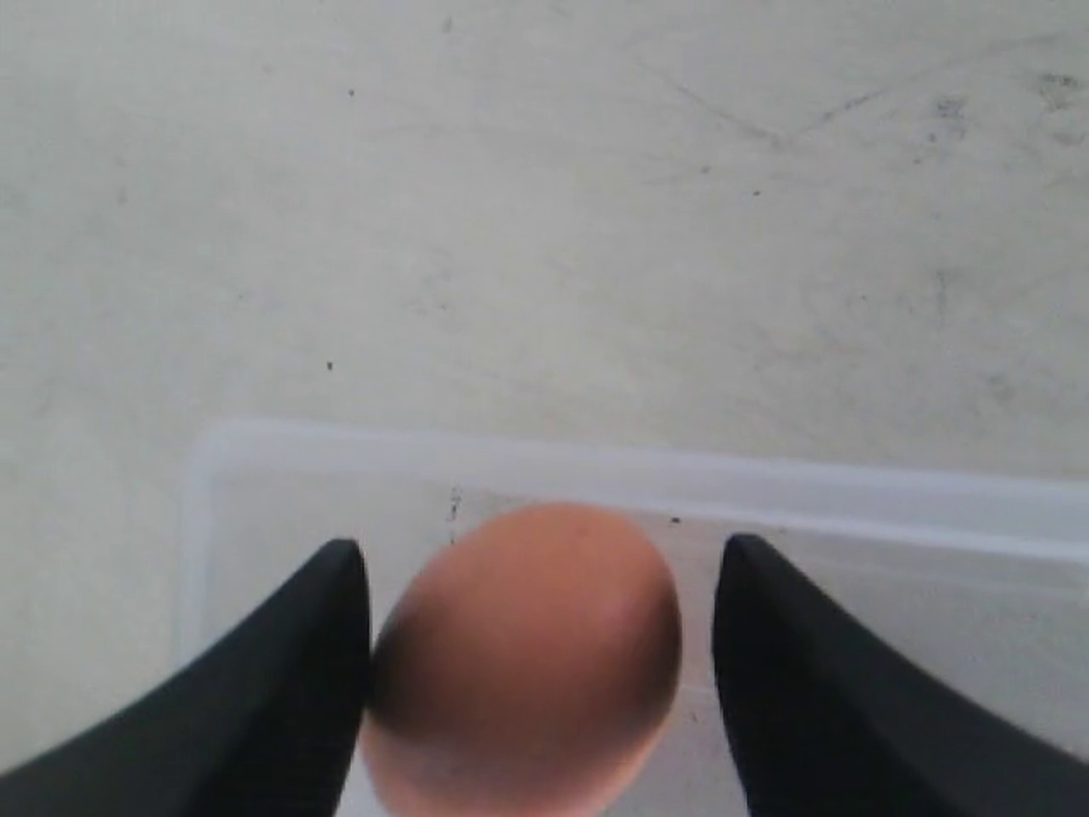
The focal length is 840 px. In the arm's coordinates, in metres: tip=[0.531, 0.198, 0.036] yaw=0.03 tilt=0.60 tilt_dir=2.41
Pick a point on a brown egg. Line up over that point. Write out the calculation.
Brown egg: pixel (526, 657)
Going straight down, the gripper lands at: (538, 595)
Gap right in the image ≈ 0.005 m
Gap up in the image ≈ -0.004 m
Image right, in the arm's axes = (cos(yaw), sin(yaw)) = (cos(0.03), sin(0.03)) = (1.000, 0.030)
Image up, in the arm's axes = (-sin(yaw), cos(yaw)) = (-0.030, 1.000)
Move = gap right × image right + gap up × image up = 0.005 × (1.000, 0.030) + (-0.004) × (-0.030, 1.000) = (0.005, -0.004) m
Target = tip + move = (0.531, 0.198) + (0.005, -0.004) = (0.536, 0.194) m
Length of the move = √(0.005² + (-0.004)²) = 0.006 m
Lined up to begin with (within 0.02 m)? 0.006 < 0.02, so yes
